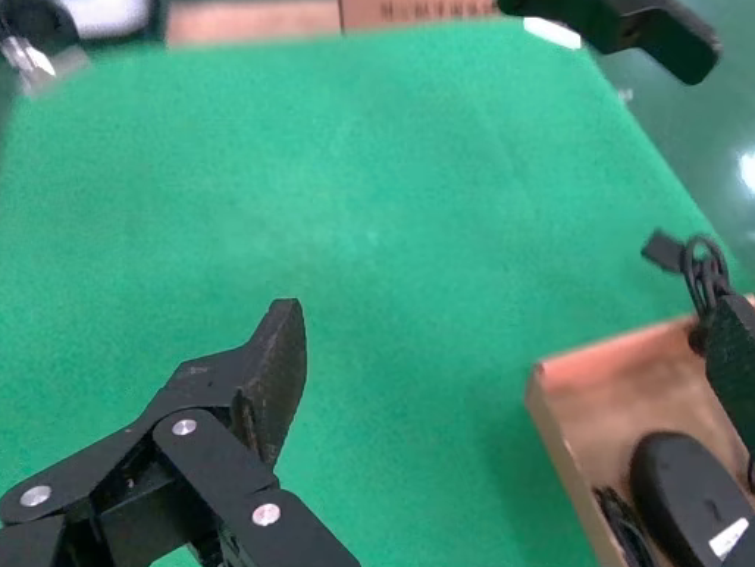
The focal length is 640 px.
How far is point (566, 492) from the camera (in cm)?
40.8
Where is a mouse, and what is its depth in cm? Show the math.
Location: (695, 492)
Edges: (652, 534), (726, 470)
Apparent size = sqrt((726 - 652)^2 + (534 - 470)^2) = 98 px
Actual size ≈ 6.0 cm
Distance = focal length * actual size / apparent size = 640 * 6.0 / 98 = 39.2 cm
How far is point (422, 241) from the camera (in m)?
0.538
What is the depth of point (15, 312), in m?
0.465
